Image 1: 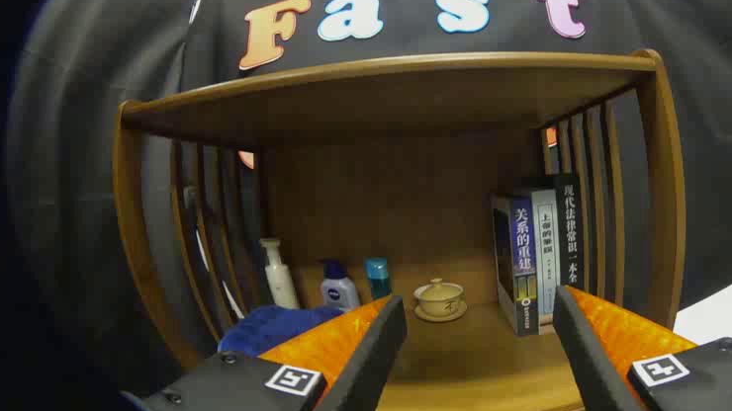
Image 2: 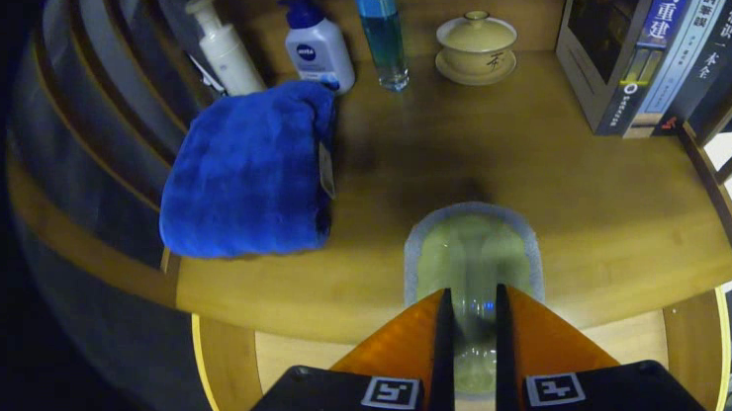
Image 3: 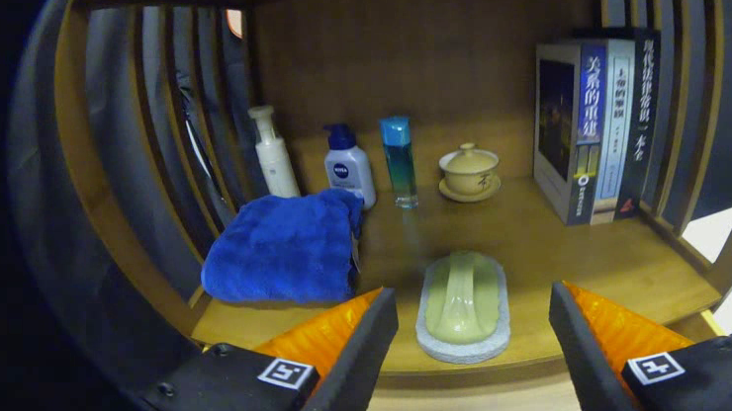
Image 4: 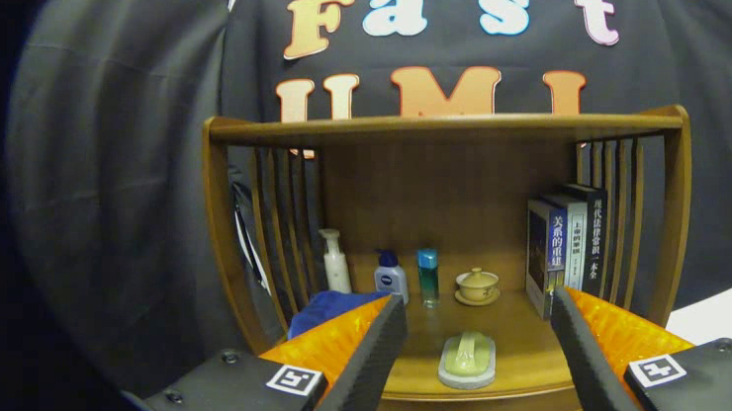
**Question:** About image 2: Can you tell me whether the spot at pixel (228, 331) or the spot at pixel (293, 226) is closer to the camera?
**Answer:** spot at pixel (293, 226)

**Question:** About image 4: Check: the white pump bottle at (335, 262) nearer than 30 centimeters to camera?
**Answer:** No

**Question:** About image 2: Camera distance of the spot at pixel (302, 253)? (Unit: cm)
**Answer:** 27.0

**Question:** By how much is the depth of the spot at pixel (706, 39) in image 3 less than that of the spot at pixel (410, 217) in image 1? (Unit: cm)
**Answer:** 45.7

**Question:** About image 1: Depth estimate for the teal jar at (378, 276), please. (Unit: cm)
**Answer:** 51.7

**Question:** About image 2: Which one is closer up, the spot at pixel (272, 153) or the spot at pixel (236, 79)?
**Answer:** spot at pixel (272, 153)

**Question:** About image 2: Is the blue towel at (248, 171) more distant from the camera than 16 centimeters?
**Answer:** Yes

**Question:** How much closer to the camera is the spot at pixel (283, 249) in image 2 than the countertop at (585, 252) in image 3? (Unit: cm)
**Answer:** 4.8

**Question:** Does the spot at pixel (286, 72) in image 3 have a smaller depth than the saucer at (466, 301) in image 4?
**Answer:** Yes

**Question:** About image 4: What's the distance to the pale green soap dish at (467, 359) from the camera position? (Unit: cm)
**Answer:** 36.7

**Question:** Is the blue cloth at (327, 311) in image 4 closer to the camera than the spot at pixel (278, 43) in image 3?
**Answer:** No

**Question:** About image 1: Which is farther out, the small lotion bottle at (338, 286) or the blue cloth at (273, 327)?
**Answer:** small lotion bottle

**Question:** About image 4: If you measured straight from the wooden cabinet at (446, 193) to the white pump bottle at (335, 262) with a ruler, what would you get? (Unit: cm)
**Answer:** 27.4

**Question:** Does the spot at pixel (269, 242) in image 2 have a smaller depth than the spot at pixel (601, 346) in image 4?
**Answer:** No

